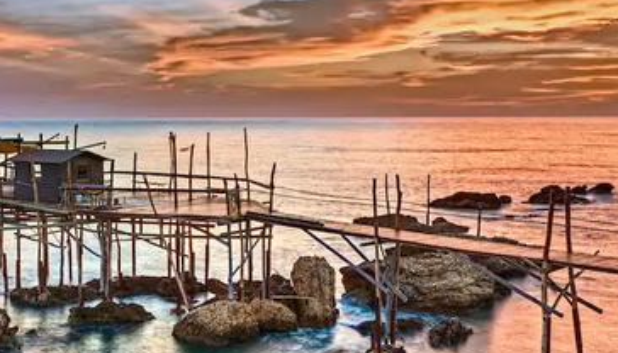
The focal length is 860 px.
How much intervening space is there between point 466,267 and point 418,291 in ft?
8.60

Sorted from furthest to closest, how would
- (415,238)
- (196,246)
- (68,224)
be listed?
(196,246) → (68,224) → (415,238)

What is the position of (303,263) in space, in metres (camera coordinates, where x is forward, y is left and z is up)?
(28.16, 0.23, -2.85)

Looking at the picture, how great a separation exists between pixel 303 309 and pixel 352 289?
16.4ft

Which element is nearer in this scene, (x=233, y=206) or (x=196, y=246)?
(x=233, y=206)

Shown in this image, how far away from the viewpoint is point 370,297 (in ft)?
100

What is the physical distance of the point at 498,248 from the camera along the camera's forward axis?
71.3 ft

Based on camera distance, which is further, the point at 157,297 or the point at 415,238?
the point at 157,297

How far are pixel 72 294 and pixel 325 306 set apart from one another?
9.15m

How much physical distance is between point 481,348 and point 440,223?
57.7 ft

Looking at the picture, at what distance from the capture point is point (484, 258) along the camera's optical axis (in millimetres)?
35834

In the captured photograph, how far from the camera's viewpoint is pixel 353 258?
40380 mm

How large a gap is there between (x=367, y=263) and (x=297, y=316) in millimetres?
4543

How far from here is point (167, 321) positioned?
27.1 m

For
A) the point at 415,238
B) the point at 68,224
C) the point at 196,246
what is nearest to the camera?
the point at 415,238

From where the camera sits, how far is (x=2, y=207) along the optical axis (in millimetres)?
28697

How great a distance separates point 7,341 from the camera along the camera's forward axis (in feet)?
76.9

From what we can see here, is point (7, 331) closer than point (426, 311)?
Yes

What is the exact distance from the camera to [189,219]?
87.1 feet

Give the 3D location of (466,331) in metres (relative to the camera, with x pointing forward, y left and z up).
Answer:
(26.29, -4.60, -4.62)

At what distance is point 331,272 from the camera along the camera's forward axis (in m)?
28.4

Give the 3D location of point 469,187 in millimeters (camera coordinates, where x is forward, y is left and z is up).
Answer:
(81498, -14547, -1047)

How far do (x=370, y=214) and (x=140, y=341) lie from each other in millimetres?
33757
